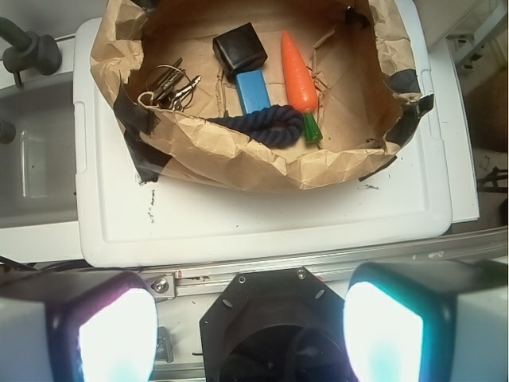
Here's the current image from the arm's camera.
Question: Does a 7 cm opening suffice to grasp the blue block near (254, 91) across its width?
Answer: Yep

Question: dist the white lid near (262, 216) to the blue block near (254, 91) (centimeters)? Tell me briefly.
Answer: Just about 13.2 cm.

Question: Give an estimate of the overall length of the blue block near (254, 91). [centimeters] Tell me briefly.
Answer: Somewhere around 4.5 cm.

